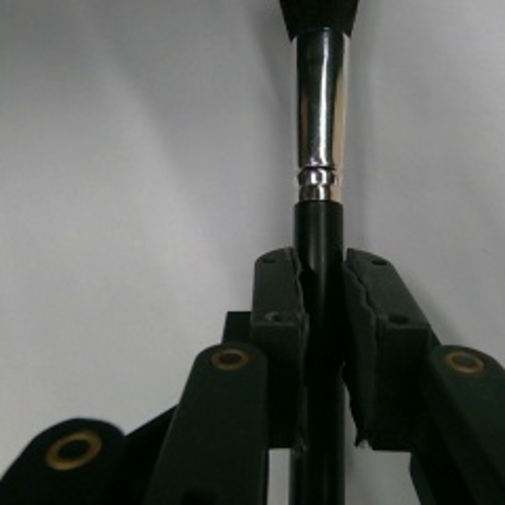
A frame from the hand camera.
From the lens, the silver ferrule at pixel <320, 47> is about 9.9 cm away.
